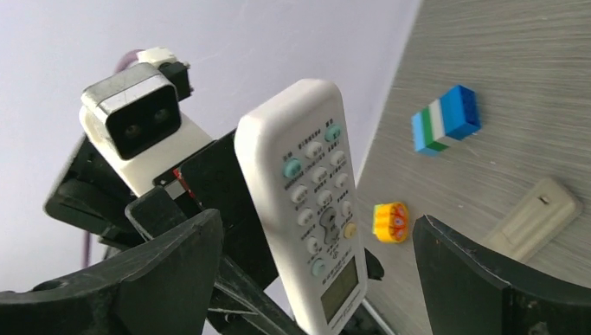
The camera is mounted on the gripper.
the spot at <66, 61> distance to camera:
62 centimeters
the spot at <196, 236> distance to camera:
12 centimeters
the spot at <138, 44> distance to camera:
64 centimeters
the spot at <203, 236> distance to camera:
13 centimeters
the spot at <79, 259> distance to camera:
71 centimeters
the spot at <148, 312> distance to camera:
9 centimeters
